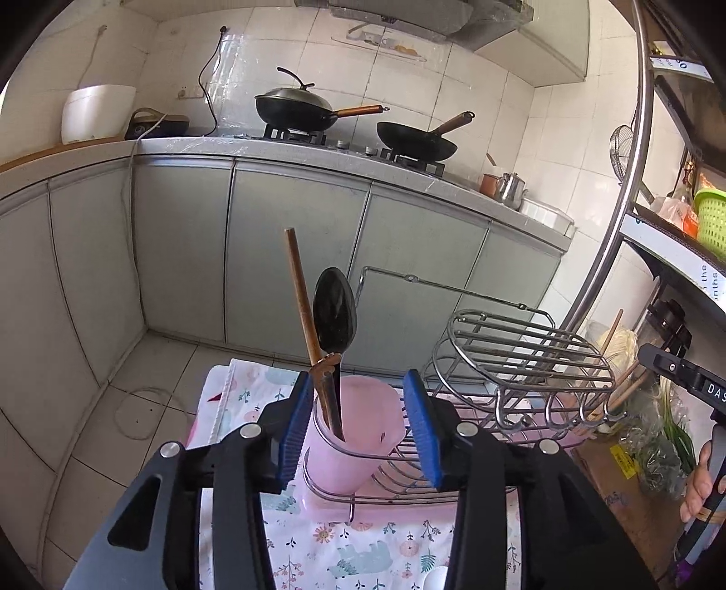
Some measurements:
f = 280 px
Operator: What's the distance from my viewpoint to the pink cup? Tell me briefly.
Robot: I'd estimate 6.4 inches.
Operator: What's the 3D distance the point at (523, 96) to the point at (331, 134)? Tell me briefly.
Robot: My estimate is 41.4 inches.
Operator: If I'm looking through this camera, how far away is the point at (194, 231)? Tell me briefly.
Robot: About 28.8 inches from the camera.
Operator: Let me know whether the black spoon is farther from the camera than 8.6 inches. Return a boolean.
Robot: False
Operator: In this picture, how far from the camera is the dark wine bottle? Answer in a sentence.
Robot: I don't see the dark wine bottle anywhere in the frame.
